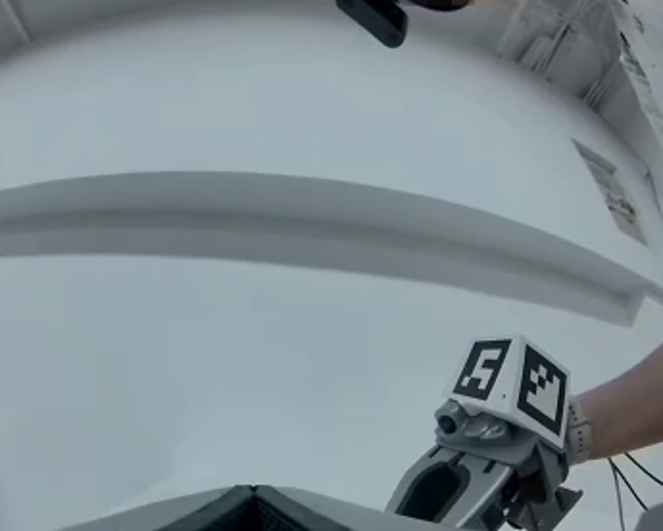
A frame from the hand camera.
Query: How far from the camera would you say pixel (56, 260) is?
(A) 65 cm (B) 114 cm
Result: (A) 65 cm
Query: What distance separates pixel (450, 335) from the camera?
(A) 81 cm (B) 52 cm (C) 125 cm (D) 34 cm
Result: (A) 81 cm
Query: Which is further into the scene, pixel (158, 301) or pixel (214, 120)?
(A) pixel (214, 120) (B) pixel (158, 301)
Result: (A) pixel (214, 120)
Query: what depth is pixel (223, 414) at
(A) 259 cm (B) 26 cm (C) 56 cm (D) 120 cm
Result: (C) 56 cm
Query: Distance between pixel (389, 201) and pixel (450, 335) please
(A) 109 cm (B) 66 cm (C) 24 cm (D) 40 cm
Result: (D) 40 cm
Query: Which of pixel (208, 337) and pixel (389, 201) is the camera farther from?
(A) pixel (389, 201) (B) pixel (208, 337)
Result: (A) pixel (389, 201)
Query: Please estimate how far pixel (214, 120) lies from pixel (158, 301).
(A) 55 cm (B) 90 cm
Result: (A) 55 cm
Query: How far apart, point to point, are pixel (56, 260) and pixel (223, 414)?
(A) 34 cm (B) 71 cm (C) 8 cm (D) 16 cm
Result: (B) 71 cm
